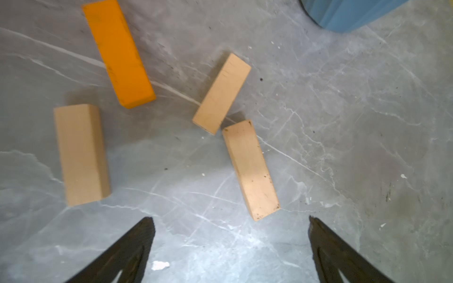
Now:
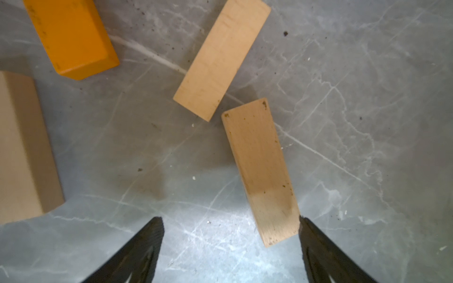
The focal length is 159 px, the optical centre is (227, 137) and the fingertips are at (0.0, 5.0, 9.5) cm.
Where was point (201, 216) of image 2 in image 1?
[208, 203]
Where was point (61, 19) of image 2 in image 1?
[126, 73]
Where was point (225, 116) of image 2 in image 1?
[225, 130]
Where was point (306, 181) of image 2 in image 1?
[281, 175]
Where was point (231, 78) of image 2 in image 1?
[229, 106]
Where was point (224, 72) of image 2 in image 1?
[224, 103]
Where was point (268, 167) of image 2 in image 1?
[253, 163]
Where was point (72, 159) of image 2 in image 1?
[119, 162]
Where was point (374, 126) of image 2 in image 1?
[323, 137]
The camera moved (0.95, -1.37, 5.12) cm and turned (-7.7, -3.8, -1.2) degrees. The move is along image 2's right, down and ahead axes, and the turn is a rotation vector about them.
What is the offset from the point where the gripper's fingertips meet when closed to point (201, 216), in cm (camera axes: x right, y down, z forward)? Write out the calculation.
Same point in image 1: (208, 203)
Lens distortion: small
Corrected for the turn = (208, 203) rotated by (7.7, 3.8, 1.2) degrees = (218, 179)
Disparity in y = 179 - 216 = -37 px
Pixels from centre = 179 - 137 = 42 px
Depth = (focal length * move down - pixels from centre * move ahead) / disparity = (159 * (-1.37) - 42 * 5.12) / (-37) = (-217.83 - 215.04) / (-37) = -432.87 / (-37) = 11.7 cm
Right of the camera ≈ -1.9 cm
Down from the camera ≈ 5.5 cm
From the fingertips = (right, down, depth) - fingertips = (-1.9, 5.5, 11.7) - (0.0, 5.0, 9.5) = (-1.9, 0.5, 2.2) cm
Between the fingers? no
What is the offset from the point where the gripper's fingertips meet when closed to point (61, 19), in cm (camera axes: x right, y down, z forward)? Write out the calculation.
Same point in image 1: (126, 73)
Lens distortion: small
Corrected for the turn = (126, 73) rotated by (7.7, 3.8, 1.2) degrees = (136, 48)
Disparity in x = 136 - 61 = 75 px
Pixels from centre = 136 - 227 = -91 px
Depth = (focal length * move right - pixels from centre * move ahead) / disparity = (159 * 0.95 - (-91) * 5.12) / 75 = (151.05 - (-465.92)) / 75 = 616.97 / 75 = 8.2 cm
Right of the camera ≈ -8.7 cm
Down from the camera ≈ -5.7 cm
From the fingertips = (right, down, depth) - fingertips = (-8.7, -5.7, 8.2) - (0.0, 5.0, 9.5) = (-8.7, -10.7, -1.3) cm
Between the fingers? no
